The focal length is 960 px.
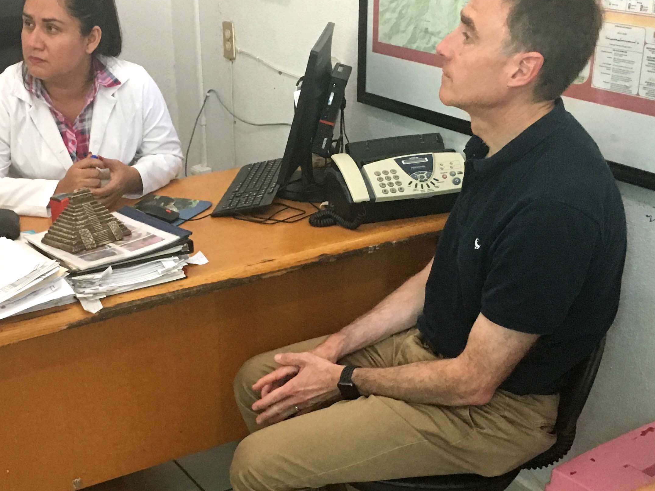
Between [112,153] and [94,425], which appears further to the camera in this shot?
[112,153]

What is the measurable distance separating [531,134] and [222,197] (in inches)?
31.6

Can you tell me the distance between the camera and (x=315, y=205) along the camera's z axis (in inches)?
84.4

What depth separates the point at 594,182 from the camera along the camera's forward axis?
5.22ft

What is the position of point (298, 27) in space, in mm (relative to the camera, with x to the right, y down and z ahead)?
(-85, -611, 2759)

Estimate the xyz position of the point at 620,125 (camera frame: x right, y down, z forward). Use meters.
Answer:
(0.54, -0.22, 1.85)

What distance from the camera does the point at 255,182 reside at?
2212 mm

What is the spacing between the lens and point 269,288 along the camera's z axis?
1936 mm

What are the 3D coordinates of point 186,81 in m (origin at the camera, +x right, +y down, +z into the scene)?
(-0.51, -0.59, 3.48)

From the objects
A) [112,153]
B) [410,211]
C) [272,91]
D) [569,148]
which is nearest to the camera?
[569,148]

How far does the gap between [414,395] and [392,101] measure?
95 centimetres

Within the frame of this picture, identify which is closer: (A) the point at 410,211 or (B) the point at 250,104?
(A) the point at 410,211

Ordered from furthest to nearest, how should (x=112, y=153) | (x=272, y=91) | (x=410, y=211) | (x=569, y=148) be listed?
(x=272, y=91) → (x=112, y=153) → (x=410, y=211) → (x=569, y=148)

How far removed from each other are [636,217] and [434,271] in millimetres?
397

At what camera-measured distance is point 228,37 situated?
3133mm

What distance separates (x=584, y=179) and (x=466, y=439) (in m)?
0.47

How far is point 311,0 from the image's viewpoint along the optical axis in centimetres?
267

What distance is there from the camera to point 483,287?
1.64 meters

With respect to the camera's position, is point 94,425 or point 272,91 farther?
point 272,91

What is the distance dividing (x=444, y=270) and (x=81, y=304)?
2.17ft

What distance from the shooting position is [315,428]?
5.48 feet

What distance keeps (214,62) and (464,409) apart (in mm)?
1931

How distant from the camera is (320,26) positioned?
2662 millimetres
